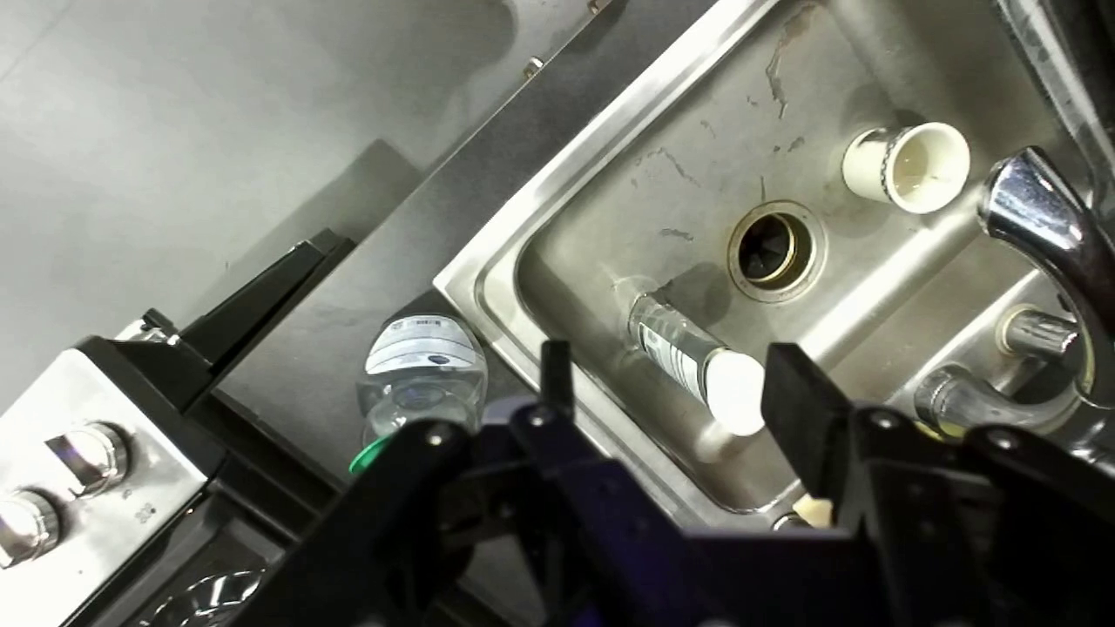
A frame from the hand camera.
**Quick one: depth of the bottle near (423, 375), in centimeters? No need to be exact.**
39 cm.

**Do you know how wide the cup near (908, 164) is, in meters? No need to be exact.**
0.08 m.

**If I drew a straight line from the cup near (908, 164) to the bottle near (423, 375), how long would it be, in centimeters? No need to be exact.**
52 cm.

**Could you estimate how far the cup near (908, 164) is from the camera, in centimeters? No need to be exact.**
63 cm.

